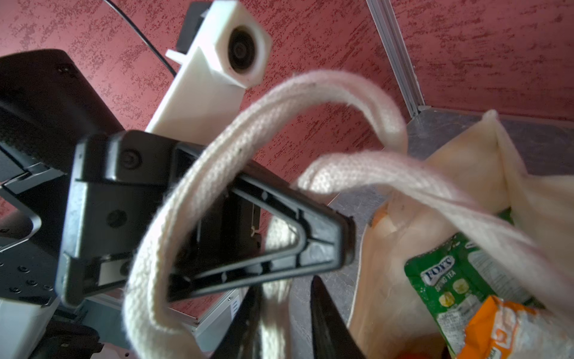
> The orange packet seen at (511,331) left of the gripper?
No.
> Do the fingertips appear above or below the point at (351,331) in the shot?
Above.
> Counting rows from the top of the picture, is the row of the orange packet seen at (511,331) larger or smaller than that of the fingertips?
Larger.
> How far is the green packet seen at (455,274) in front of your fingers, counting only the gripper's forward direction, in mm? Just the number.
83
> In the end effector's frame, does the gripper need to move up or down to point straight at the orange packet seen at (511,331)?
down
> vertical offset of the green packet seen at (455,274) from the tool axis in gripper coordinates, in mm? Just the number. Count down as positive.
99
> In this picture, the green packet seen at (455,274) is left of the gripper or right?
right
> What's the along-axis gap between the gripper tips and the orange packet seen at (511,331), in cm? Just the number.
2.3
